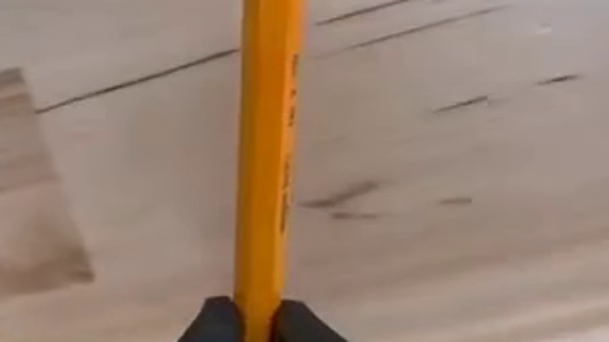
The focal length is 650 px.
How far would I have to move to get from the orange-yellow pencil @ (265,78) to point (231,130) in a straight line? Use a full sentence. The orange-yellow pencil @ (265,78) and point (231,130) are 27 millimetres apart.
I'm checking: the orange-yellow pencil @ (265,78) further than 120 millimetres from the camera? No
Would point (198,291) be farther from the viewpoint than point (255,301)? Yes
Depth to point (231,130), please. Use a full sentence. Point (231,130) appears at a camera distance of 112 millimetres.
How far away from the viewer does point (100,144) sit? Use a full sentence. The camera is separated from point (100,144) by 109 millimetres.
